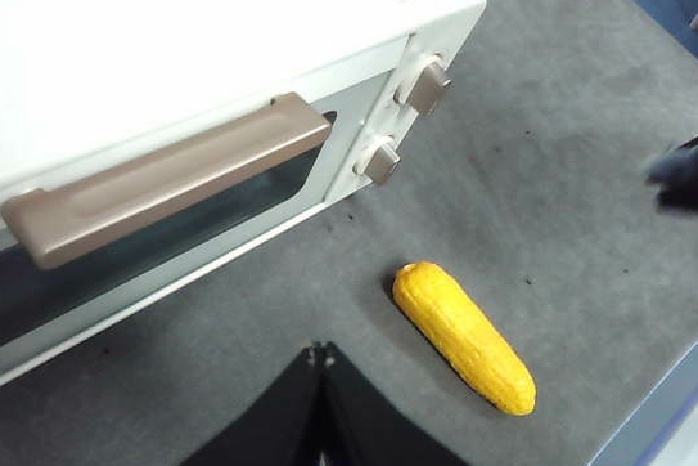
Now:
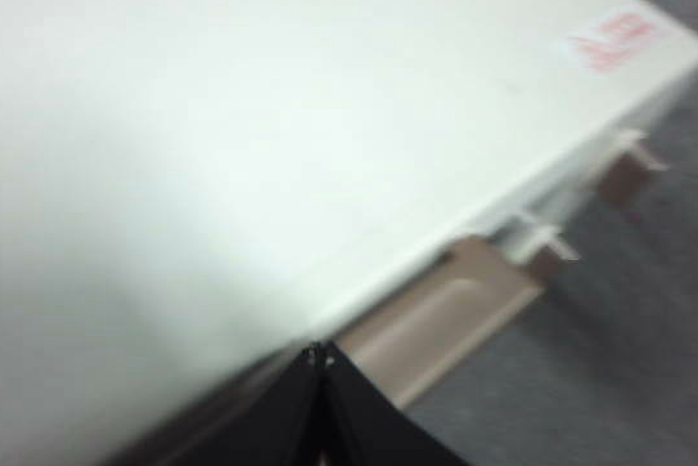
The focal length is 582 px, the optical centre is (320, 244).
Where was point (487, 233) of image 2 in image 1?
[310, 102]
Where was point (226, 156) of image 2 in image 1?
[123, 13]
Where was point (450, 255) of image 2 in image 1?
[275, 102]
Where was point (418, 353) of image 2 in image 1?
[244, 150]
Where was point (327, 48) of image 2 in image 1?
out of view
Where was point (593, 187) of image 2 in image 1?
[406, 99]
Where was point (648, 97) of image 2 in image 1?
[432, 23]
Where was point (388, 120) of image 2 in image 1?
[243, 8]
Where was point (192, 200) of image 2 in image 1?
[96, 35]
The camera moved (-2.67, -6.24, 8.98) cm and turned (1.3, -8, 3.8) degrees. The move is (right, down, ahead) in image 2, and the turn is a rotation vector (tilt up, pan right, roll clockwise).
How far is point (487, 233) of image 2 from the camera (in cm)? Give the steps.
In image 1: (310, 102)
Lens distortion: small
Without the rotation = (310, 102) rotated by (-1.3, 8, -3.8) degrees = (382, 113)
Shift in y = 113 - 233 = -120 px
Pixels from centre = 113 - 244 = -131 px
Depth = (focal length * move down - pixels from centre * move ahead) / shift = (582 * (-6.24) - (-131) * 8.98) / (-120) = (-3631.68 - (-1176.38)) / (-120) = -2455.3 / (-120) = 20.5 cm
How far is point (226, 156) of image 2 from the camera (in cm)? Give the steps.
In image 1: (123, 13)
Lens distortion: small
Without the rotation = (123, 13) rotated by (-1.3, 8, -3.8) degrees = (198, 47)
Shift in y = 47 - 156 = -109 px
Pixels from centre = 47 - 244 = -197 px
Depth = (focal length * move down - pixels from centre * move ahead) / shift = (582 * (-6.24) - (-197) * 8.98) / (-109) = (-3631.68 - (-1769.06)) / (-109) = -1862.62 / (-109) = 17.1 cm
